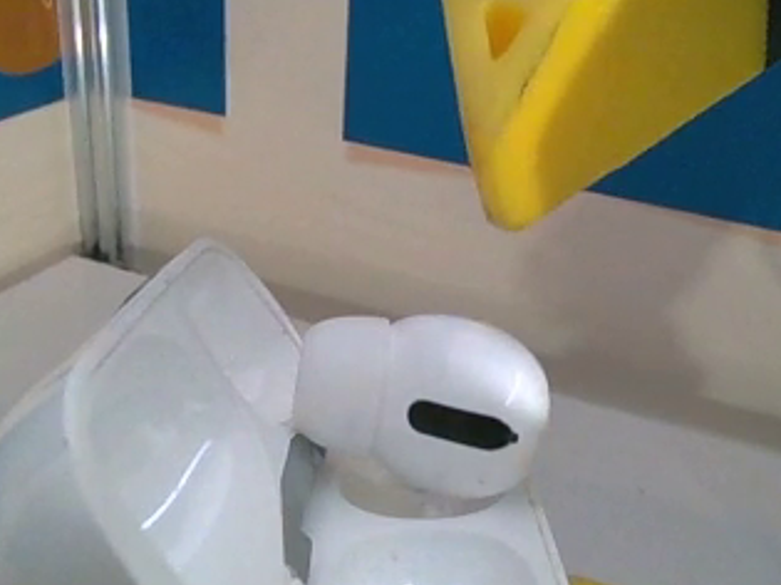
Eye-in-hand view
Question: Would a 3 cm slot accommodate the white earbud widthwise?
Answer: yes

Question: At what distance from the camera does the white earbud appear? A rough figure will do.
Answer: 8 cm

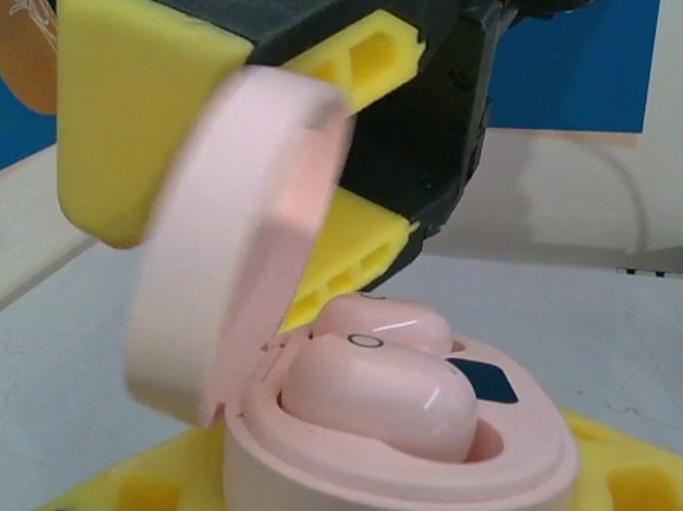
Question: At what distance from the camera does the seated pink earbud near 358,384 appear? A rough figure will do.
Answer: 6 cm

